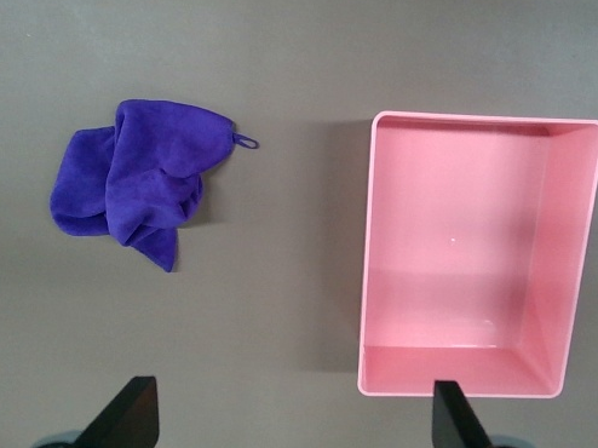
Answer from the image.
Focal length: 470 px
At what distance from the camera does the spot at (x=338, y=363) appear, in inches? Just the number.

25.3

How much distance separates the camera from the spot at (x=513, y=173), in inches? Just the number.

22.3

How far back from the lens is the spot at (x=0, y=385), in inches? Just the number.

26.3

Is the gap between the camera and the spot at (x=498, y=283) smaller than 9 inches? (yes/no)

no

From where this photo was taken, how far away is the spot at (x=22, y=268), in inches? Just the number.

24.6

